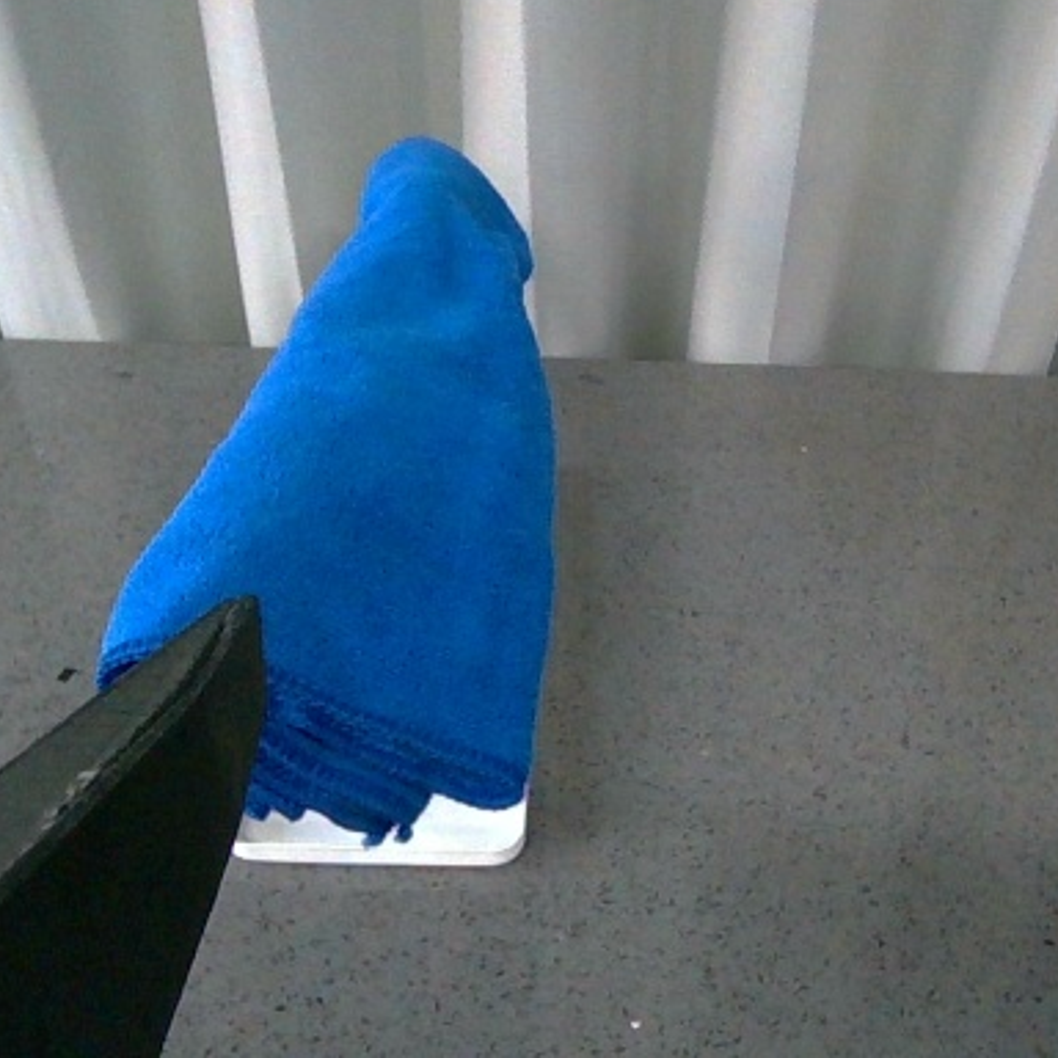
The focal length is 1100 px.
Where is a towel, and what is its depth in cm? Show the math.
Position in the image: (373, 500)
Endpoints: (241, 415), (550, 601)
Size in pixels = √((550 - 241)² + (601 - 415)²) = 361 px
Actual size ≈ 11.3 cm
Distance = focal length · actual size / size in pixels = 1100 · 11.3 / 361 = 34.4 cm
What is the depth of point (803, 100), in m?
0.615
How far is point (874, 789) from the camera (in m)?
0.426
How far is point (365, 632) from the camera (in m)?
0.290
